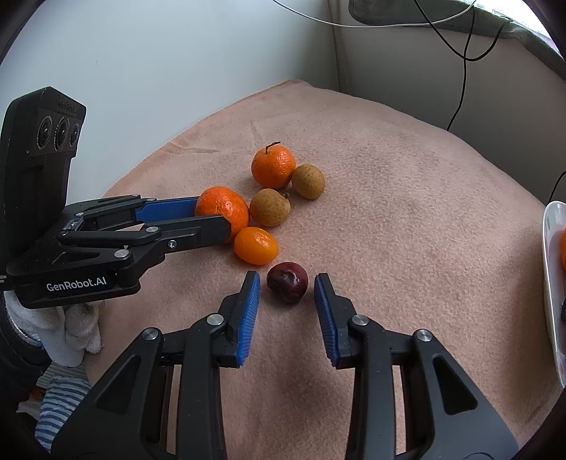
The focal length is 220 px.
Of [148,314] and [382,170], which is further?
[382,170]

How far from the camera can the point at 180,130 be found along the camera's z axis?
0.864 feet

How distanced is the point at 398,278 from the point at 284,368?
0.084 meters

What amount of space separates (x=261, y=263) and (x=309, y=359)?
0.216ft

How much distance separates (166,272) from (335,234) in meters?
0.131

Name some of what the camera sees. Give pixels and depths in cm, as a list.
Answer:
- dark plum (287,281): 11.4 cm

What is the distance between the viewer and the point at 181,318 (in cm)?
12.5

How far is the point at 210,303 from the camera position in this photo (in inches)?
5.09

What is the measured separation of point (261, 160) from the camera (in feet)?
0.543

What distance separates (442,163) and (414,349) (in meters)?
0.176

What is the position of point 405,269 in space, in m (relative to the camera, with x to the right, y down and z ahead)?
(0.075, 0.028, 0.119)

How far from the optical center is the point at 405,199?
0.148m

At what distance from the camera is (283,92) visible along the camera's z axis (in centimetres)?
29.9

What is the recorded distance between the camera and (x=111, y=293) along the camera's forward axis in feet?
0.220

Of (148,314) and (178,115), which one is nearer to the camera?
(148,314)

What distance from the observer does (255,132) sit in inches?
9.51

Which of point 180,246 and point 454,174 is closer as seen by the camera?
point 180,246

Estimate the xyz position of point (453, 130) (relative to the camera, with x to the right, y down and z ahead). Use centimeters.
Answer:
(28.9, -16.1, 26.5)
